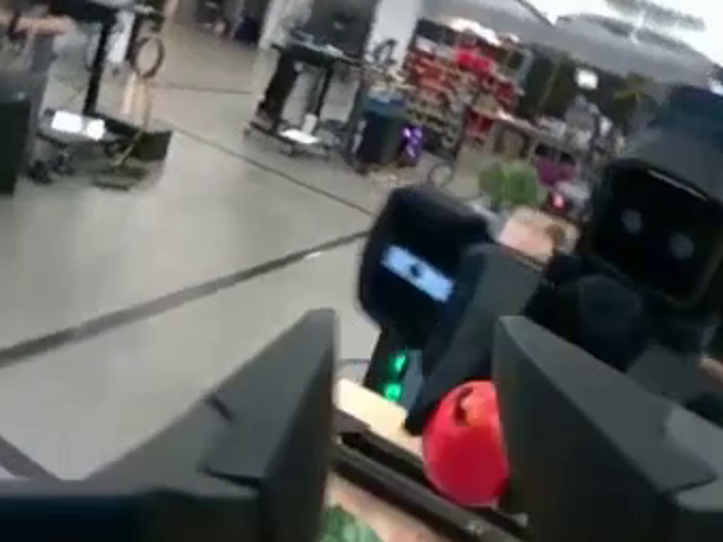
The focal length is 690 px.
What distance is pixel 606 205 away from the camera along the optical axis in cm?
24.5

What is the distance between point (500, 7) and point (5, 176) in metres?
3.571

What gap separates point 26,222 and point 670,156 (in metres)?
3.341

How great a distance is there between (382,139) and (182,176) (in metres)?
1.697

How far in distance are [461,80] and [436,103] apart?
0.263 meters

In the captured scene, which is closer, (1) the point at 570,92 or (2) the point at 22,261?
(2) the point at 22,261

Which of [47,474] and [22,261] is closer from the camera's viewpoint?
[47,474]

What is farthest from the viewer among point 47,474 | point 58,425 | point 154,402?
point 154,402

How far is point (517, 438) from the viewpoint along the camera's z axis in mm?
98

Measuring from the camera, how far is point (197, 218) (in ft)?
12.970

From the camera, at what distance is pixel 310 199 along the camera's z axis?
16.534 ft

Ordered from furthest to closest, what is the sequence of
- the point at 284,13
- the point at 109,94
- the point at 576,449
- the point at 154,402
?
the point at 284,13, the point at 109,94, the point at 154,402, the point at 576,449

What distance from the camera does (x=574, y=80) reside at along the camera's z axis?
4945 millimetres

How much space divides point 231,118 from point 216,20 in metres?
0.809

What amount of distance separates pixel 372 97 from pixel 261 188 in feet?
4.072

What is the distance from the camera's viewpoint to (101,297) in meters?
2.725

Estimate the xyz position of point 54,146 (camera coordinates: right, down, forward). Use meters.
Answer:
(-1.727, -0.704, 3.833)

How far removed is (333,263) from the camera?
3.967m

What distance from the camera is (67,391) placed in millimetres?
2111

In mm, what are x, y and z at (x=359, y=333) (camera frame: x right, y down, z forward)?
(-10, 279, 3134)

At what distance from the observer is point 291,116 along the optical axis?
221.57 inches

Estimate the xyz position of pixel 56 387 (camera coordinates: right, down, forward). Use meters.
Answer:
(-0.925, 0.351, 2.102)

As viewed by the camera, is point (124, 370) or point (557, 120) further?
point (557, 120)
